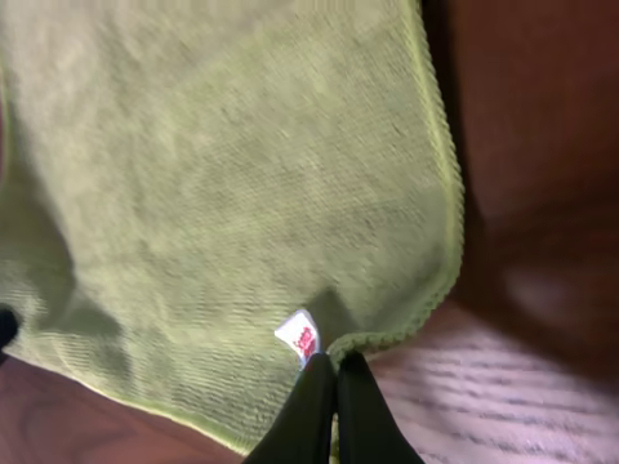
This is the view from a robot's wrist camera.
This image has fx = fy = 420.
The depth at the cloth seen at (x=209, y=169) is 17 cm.
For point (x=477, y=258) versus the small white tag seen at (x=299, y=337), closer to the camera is point (x=477, y=258).
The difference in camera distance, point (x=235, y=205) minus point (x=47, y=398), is -17 cm.
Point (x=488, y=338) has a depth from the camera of 10 cm.
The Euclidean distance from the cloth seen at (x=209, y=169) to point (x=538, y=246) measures 12 cm.
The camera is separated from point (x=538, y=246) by 9 cm.
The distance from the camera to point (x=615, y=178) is 8 cm.
